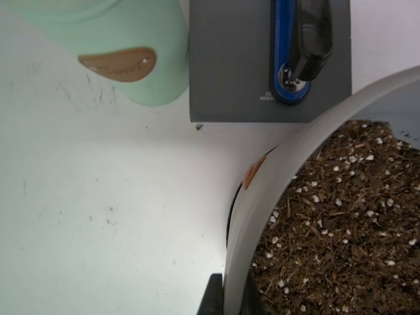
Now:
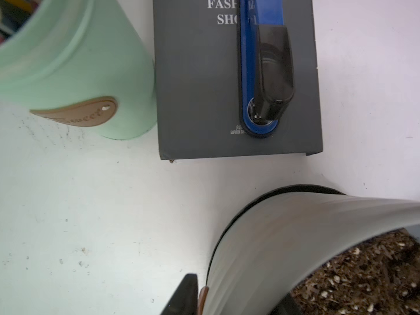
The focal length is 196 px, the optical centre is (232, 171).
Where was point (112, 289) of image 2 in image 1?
[137, 248]
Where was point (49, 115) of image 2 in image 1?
[95, 62]
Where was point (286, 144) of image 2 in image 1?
[316, 113]
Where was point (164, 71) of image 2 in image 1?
[198, 34]
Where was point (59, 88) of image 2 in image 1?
[110, 28]
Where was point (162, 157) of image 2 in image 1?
[192, 119]
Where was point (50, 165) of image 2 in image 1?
[84, 126]
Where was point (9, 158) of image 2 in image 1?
[47, 118]
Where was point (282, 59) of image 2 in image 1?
[322, 15]
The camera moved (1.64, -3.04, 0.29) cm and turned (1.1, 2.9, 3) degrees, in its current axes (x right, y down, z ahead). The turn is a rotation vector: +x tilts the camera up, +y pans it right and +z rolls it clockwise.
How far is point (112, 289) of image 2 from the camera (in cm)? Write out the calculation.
Match in image 1: (137, 248)
Lens distortion: small, but non-square pixels can throw off triangulation
Estimated depth ≈ 22.9 cm
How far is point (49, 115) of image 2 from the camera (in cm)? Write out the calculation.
Match in image 1: (95, 62)
Lens distortion: small, but non-square pixels can throw off triangulation
Estimated depth ≈ 13.9 cm
